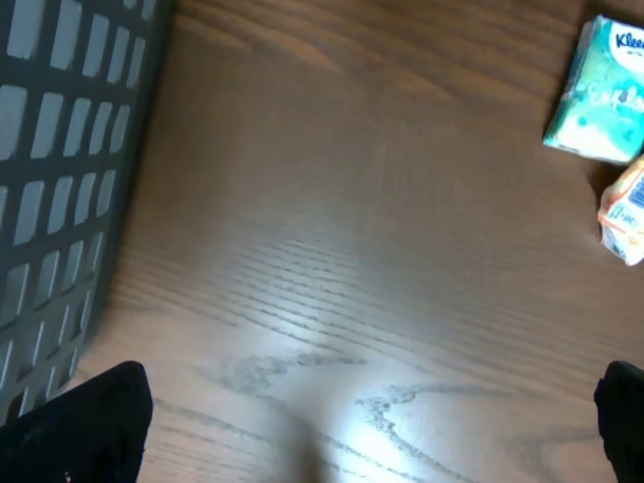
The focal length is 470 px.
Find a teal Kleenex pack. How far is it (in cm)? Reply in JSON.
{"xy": [626, 58], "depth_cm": 25.7}
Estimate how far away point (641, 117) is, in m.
0.261
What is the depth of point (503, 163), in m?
0.297
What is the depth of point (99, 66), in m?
0.209
